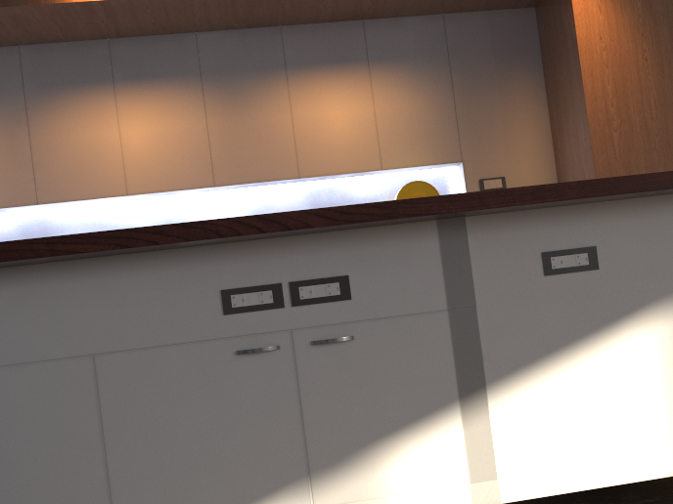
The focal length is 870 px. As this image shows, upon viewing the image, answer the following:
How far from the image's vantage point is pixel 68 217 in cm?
516

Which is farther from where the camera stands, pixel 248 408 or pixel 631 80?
pixel 631 80

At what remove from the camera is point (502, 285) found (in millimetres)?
2395

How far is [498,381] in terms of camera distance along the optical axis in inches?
93.2

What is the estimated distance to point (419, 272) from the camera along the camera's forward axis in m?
2.38

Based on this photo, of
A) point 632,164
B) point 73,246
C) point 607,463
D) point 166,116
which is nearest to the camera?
point 73,246

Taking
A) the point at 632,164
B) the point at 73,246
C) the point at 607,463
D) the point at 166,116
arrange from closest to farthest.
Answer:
1. the point at 73,246
2. the point at 607,463
3. the point at 632,164
4. the point at 166,116

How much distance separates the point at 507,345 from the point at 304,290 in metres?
0.58

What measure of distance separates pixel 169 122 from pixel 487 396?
3.21 meters

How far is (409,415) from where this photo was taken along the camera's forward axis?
2.33m

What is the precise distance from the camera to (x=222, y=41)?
5104 millimetres

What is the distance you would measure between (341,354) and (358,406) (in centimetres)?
15

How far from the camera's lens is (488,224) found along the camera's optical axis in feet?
7.90

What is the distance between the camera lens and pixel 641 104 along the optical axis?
4716mm

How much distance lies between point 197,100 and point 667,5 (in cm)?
268

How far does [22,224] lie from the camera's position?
5.13m

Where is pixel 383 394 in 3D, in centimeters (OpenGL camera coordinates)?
(13, -39, -233)

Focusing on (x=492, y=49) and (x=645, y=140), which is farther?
(x=492, y=49)

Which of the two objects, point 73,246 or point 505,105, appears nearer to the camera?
point 73,246

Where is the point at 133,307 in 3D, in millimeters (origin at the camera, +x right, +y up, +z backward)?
(-531, -146, -2296)

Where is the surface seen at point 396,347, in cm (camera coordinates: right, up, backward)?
(16, -26, -235)

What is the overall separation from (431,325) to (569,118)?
294 cm

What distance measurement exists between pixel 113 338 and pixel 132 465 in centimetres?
33
